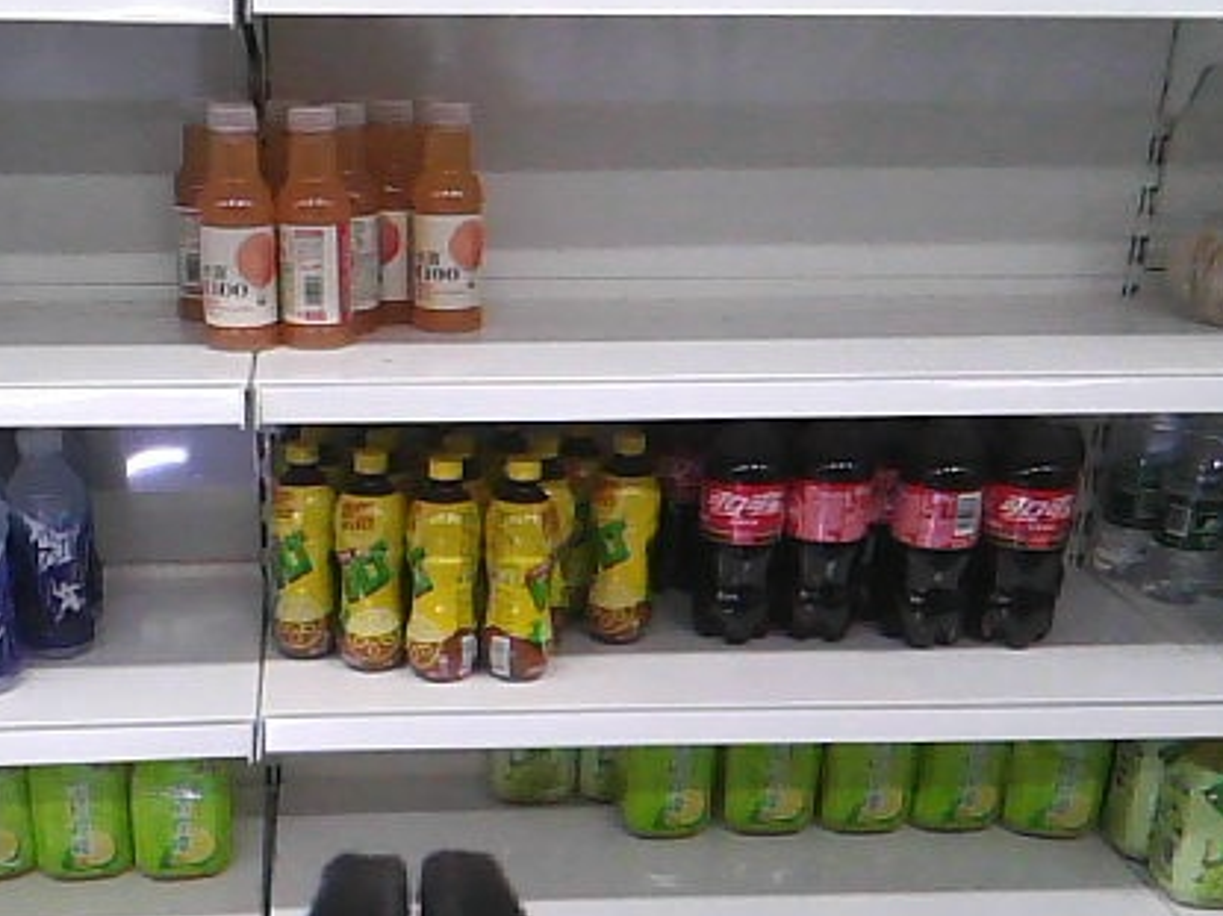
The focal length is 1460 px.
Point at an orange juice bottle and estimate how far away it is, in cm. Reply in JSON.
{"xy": [446, 237], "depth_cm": 129.9}
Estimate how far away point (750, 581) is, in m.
1.386
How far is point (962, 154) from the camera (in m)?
1.460
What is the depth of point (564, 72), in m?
1.414
